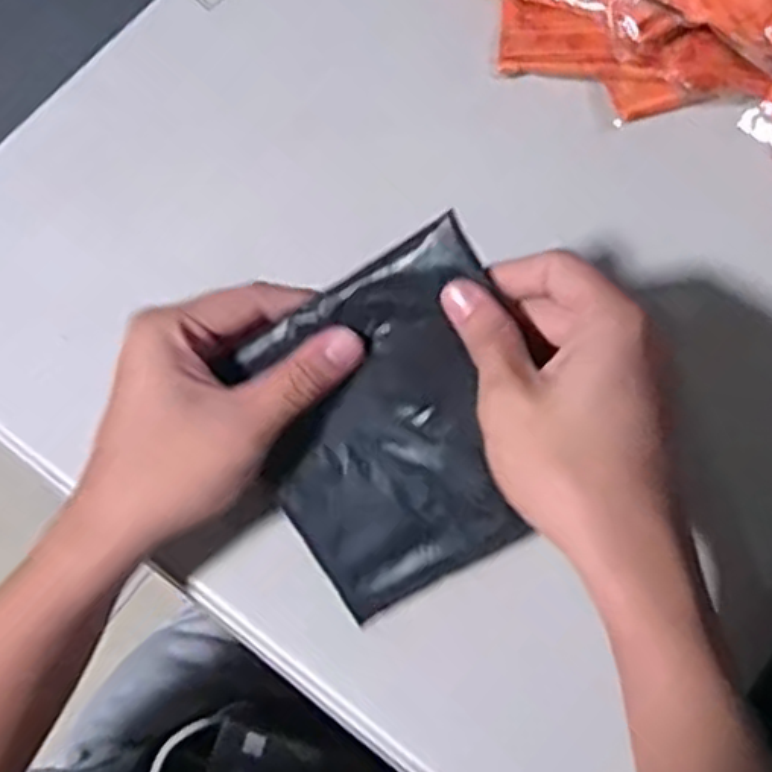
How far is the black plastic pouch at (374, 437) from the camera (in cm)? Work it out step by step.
Edges: (334, 283), (497, 555)
Actual size ≈ 13.5 cm
Apparent size = √((497 - 334)² + (555 - 283)²) = 317 px
Focal length ≈ 910 px
Distance from the camera = focal length · actual size / apparent size = 910 · 13.5 / 317 = 38.8 cm
